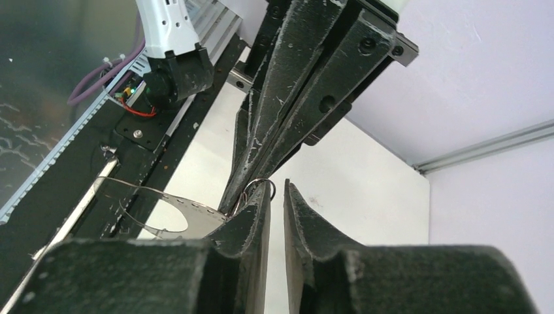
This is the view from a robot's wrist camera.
**I'm wondering how far the spot at pixel (273, 108) is from the spot at pixel (50, 33). Give it in millimeters. Tell me briefly.**
roughly 511 mm

**Ranking the spot at pixel (273, 108) and the spot at pixel (519, 198) by distance from the camera, which comes out farther? Answer in a sentence.**
I'd go with the spot at pixel (519, 198).

**Determine whether the spot at pixel (50, 33) or the spot at pixel (293, 180) is closer to the camera. Answer in a sentence.**
The spot at pixel (50, 33) is closest.

**Estimate the distance between the camera and the spot at pixel (483, 224). Give it in millimeters. Tell me briefly.**
Approximately 701 mm.

**How far apart, point to point, are the spot at pixel (519, 198) and the spot at pixel (483, 224) in millimeters? Tell me briefly.**
97 mm or so.

**Compute the depth difference, the spot at pixel (195, 136) minus the spot at pixel (20, 243). Give it in millimeters. Answer in a sentence.**
The spot at pixel (195, 136) sits 177 mm further back.

**In the actual world, the spot at pixel (195, 136) is how far from the spot at pixel (293, 180) in millimeters? Tell me briefly.**
227 mm

